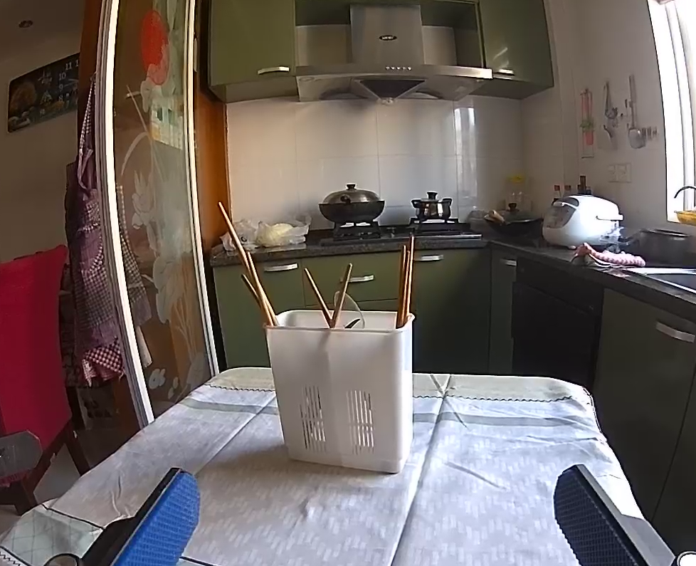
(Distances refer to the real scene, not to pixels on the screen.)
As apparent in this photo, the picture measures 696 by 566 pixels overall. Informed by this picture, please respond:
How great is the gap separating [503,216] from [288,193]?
1152mm

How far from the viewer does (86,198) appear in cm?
116.9

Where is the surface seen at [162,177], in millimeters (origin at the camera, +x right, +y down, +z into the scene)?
(-645, -386, 1417)

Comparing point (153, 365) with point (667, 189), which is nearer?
point (153, 365)

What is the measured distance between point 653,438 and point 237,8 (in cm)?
241.7

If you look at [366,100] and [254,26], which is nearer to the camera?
[254,26]

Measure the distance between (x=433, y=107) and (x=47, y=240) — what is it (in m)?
2.514

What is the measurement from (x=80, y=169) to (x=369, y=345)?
1.268 meters

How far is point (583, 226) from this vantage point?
1.515 metres

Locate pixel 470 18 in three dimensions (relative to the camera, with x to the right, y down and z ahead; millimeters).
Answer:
(628, -1479, 2028)

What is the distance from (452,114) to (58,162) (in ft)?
8.001

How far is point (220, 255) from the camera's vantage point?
6.313ft

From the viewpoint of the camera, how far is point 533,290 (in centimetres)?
153.8

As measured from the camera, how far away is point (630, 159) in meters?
1.587

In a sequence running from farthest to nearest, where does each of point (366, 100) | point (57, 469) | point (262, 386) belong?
1. point (366, 100)
2. point (57, 469)
3. point (262, 386)

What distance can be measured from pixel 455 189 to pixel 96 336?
2.003 metres

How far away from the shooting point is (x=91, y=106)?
4.083 ft

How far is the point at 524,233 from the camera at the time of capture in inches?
79.70

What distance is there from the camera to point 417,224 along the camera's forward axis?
224.7cm

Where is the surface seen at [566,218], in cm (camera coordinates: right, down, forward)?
(84.3, -27.9, 155.5)

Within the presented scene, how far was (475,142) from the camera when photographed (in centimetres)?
243.7

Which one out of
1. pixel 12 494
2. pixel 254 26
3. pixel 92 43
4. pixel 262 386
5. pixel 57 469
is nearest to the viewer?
pixel 262 386

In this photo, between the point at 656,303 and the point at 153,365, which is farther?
the point at 153,365
